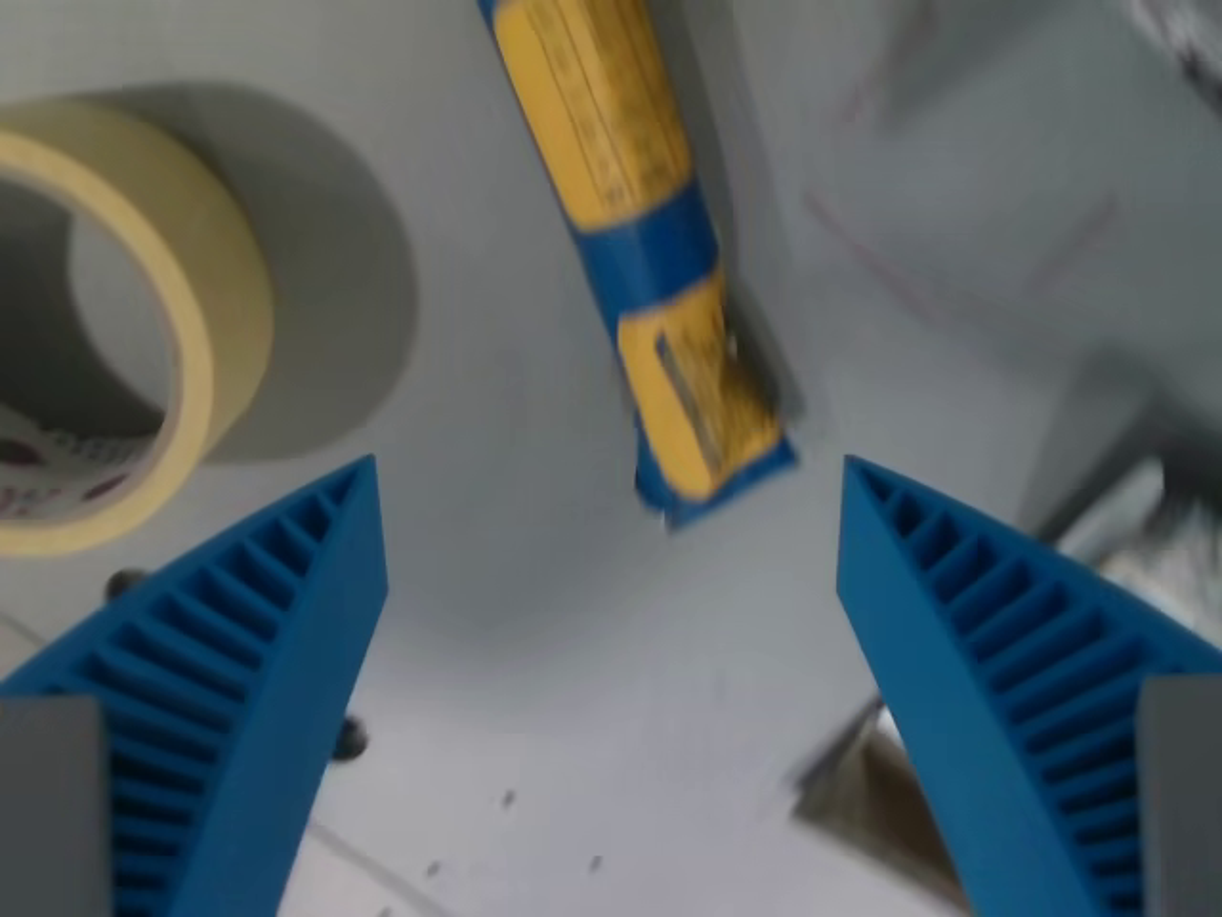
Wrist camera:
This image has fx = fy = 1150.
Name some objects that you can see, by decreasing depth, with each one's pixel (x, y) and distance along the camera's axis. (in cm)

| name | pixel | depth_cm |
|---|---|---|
| masking tape roll | [195, 247] | 25.4 |
| yellow and blue tube | [594, 92] | 24.3 |

